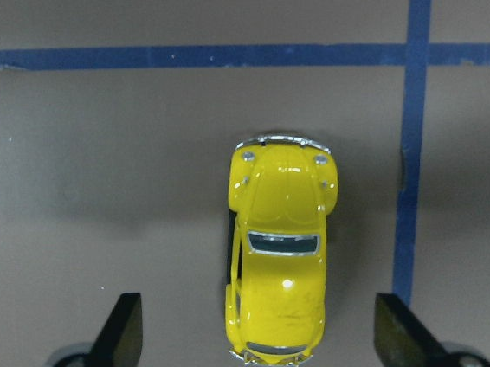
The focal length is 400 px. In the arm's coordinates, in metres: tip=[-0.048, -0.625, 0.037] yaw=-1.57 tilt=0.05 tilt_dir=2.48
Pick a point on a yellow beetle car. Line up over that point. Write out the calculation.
Yellow beetle car: at (282, 254)
Going straight down, the gripper lands at: (255, 294)
Gap right in the image ≈ 0.012 m
Gap up in the image ≈ 0.018 m
Image right, in the arm's axes = (cos(yaw), sin(yaw)) = (cos(-1.57), sin(-1.57)) = (0.001, -1.000)
Image up, in the arm's axes = (-sin(yaw), cos(yaw)) = (1.000, 0.001)
Move = gap right × image right + gap up × image up = 0.012 × (0.001, -1.000) + 0.018 × (1.000, 0.001) = (0.018, -0.012) m
New position = tip + move = (-0.048, -0.625) + (0.018, -0.012) = (-0.030, -0.637) m
Length of the move = √(0.018² + (-0.012)²) = 0.022 m
Already lined up (within 0.02 m)? 0.022 ≥ 0.02, so no
